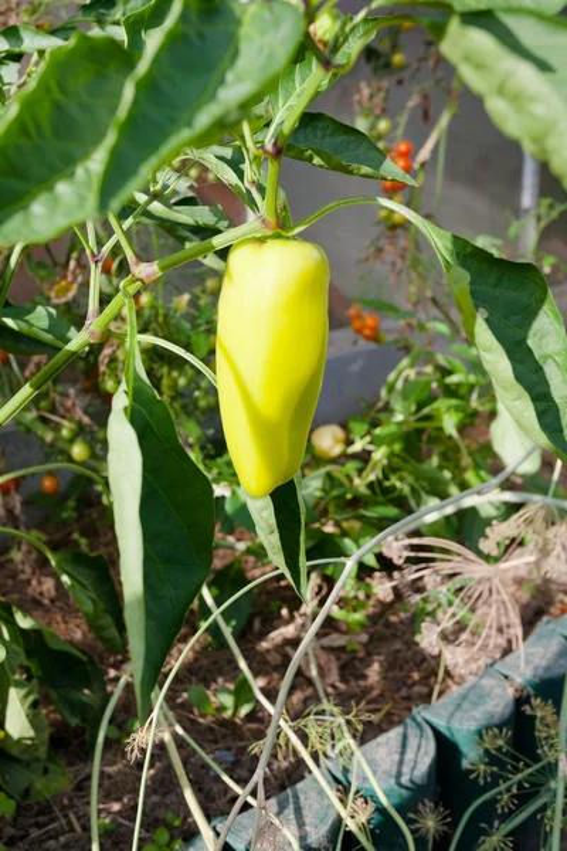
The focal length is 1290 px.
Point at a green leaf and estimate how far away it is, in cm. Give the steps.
Pixel: (156, 525)
Opposite edges: (139, 360), (145, 712)
Apparent size = sqrt((145 - 139)**2 + (712 - 360)**2) = 352 px
Actual size ~ 14.7 cm
Distance = focal length * actual size / apparent size = 1290 * 14.7 / 352 = 53.9 cm
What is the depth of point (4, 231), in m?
0.453
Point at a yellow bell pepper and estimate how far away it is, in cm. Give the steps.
Pixel: (271, 355)
Opposite edges: (262, 494), (279, 238)
Apparent size = sqrt((279 - 262)**2 + (494 - 238)**2) = 257 px
Actual size ~ 11.2 cm
Distance = focal length * actual size / apparent size = 1290 * 11.2 / 257 = 56.2 cm
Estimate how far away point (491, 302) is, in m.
0.596
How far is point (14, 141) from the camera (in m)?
0.460
